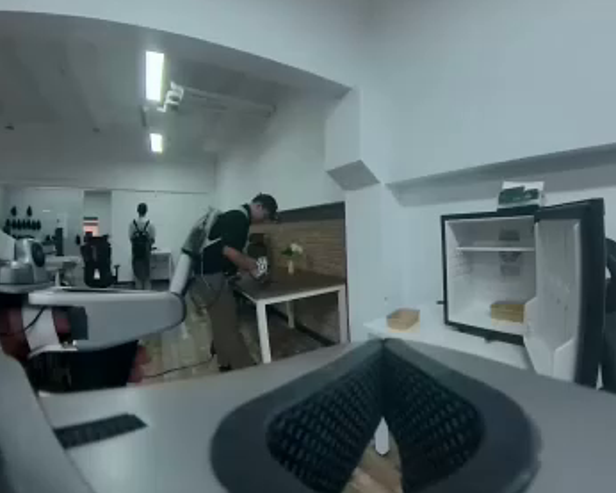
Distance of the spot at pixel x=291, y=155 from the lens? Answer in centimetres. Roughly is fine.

Approximately 299 cm.

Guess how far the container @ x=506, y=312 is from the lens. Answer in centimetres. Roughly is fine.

Approximately 84 cm.

